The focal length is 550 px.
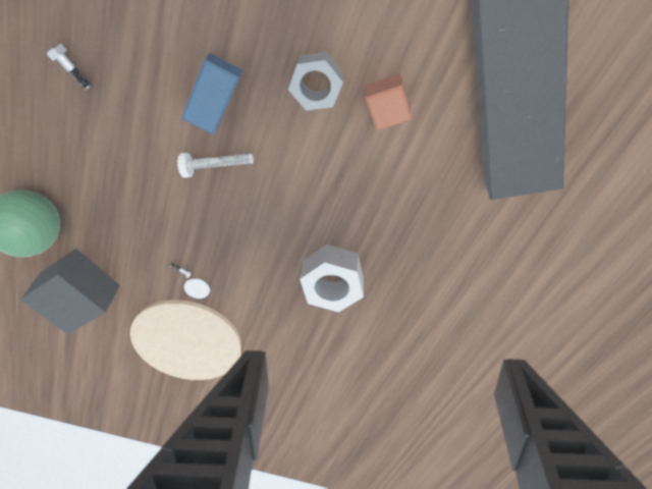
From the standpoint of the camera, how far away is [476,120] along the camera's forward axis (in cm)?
31.2

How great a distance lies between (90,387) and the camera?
0.486 meters

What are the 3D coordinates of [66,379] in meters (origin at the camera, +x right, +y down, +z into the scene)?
(-0.228, 0.119, 0.481)

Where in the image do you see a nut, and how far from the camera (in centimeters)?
(312,96), 30.1 centimeters

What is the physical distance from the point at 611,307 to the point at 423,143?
0.630 feet

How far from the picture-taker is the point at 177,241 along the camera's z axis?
379 mm

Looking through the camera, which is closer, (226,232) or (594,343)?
(226,232)

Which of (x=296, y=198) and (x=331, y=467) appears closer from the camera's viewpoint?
(x=296, y=198)

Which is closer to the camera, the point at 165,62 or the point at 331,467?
the point at 165,62

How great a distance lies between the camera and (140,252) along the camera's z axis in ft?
1.270

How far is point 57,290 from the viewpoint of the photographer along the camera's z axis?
37.4 centimetres

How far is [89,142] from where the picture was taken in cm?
33.6

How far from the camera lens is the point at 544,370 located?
435mm

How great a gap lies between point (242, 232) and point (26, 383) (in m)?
0.275

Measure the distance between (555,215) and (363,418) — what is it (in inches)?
9.84

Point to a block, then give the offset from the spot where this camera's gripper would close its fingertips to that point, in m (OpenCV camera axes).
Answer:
(388,102), offset (0.018, -0.108, 0.144)

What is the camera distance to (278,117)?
0.319 metres

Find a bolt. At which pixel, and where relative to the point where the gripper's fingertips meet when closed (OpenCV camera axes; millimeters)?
(210, 162), offset (-84, -83, 185)

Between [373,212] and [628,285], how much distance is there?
18.6 centimetres

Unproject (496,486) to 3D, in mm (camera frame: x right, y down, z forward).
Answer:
(169, 239, 541)
